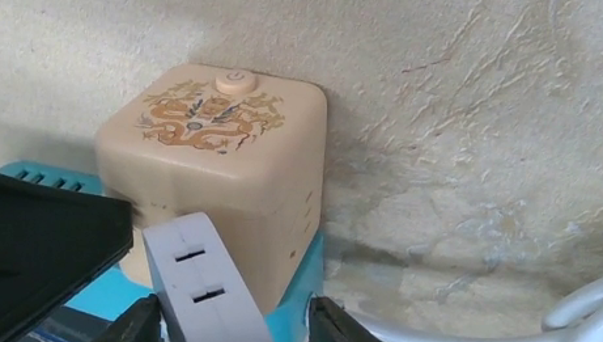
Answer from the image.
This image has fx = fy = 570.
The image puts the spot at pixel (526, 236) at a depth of 0.19 meters.
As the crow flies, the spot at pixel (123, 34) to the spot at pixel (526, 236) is 0.15 meters.
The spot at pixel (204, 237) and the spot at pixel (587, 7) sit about 0.11 meters from each other.
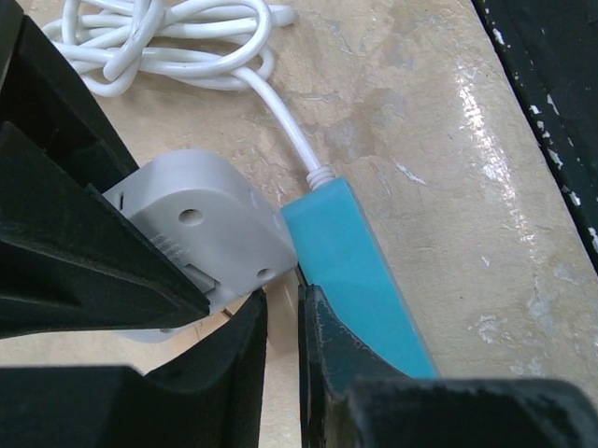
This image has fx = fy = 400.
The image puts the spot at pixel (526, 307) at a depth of 0.18 meters.
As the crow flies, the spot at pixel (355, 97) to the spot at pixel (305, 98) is 0.03 meters.
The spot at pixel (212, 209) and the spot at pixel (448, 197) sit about 0.14 meters from each other.
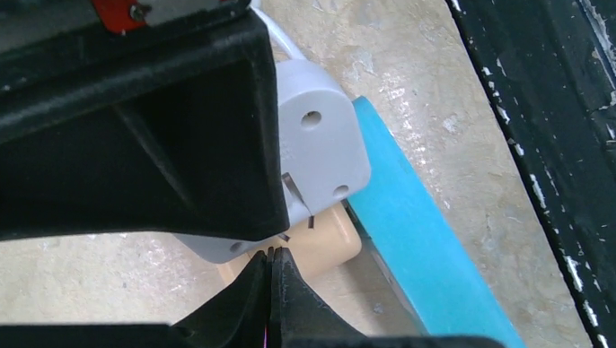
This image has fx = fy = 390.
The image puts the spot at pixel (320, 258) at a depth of 0.15 meters.
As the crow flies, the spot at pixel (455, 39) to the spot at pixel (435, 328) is 0.16 meters.
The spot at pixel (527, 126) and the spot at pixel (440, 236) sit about 0.10 meters from each other.
